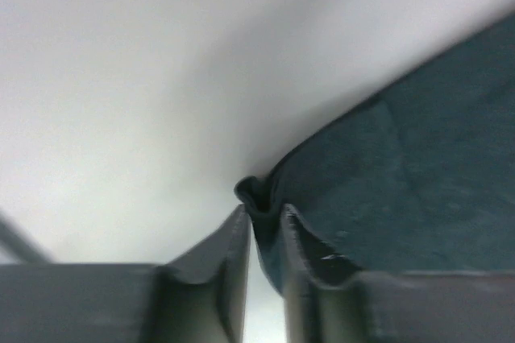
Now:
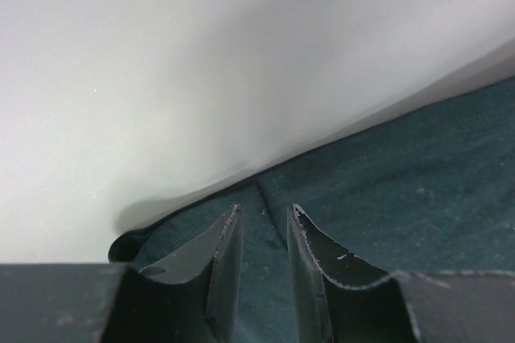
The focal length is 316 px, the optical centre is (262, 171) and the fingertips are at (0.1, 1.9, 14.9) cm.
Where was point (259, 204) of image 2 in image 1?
[388, 123]
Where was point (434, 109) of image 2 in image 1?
out of view
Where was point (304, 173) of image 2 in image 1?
[433, 81]
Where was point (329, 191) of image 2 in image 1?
[458, 102]
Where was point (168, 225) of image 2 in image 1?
[292, 162]
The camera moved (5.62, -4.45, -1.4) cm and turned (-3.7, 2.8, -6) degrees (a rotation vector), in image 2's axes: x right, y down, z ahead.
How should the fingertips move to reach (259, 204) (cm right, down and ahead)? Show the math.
In image 1: (388, 123)
Lens distortion: small
Corrected for the turn = (388, 123) rotated by (3.7, -2.8, 6) degrees = (377, 116)
Shift in x = 377 - 259 = 118 px
Pixels from centre = 377 - 262 = 115 px
Depth = (focal length * move right - pixels from centre * move ahead) / shift = (316 * 5.62 - 115 * (-1.4)) / 118 = (1775.92 - (-161)) / 118 = 1936.92 / 118 = 16.4 cm
Right of the camera = (x - centre x) * depth / focal length = (259 - 262) * 16.4 / 316 = -0.2 cm
Down from the camera = (y - centre y) * depth / focal length = (204 - 171) * 16.4 / 316 = 1.7 cm
From the fingertips = (right, down, depth) - fingertips = (-0.2, 1.7, 16.4) - (0.1, 1.9, 14.9) = (-0.3, -0.2, 1.5) cm
If I closed now, would that point be between the fingertips? maybe
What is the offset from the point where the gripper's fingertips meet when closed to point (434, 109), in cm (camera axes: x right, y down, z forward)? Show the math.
In image 1: out of view, so can't triangulate
Depth by eye ~ 14.8 cm
Right of the camera = (x - centre x) * depth / focal length = (434 - 262) * 14.8 / 316 = 8.1 cm
Down from the camera = (y - centre y) * depth / focal length = (109 - 171) * 14.8 / 316 = -2.9 cm
From the fingertips = (right, down, depth) - fingertips = (8.1, -2.9, 14.8) - (0.1, 1.9, 14.9) = (8.0, -4.8, -0.1) cm
If I closed now, would that point be between the fingertips? no
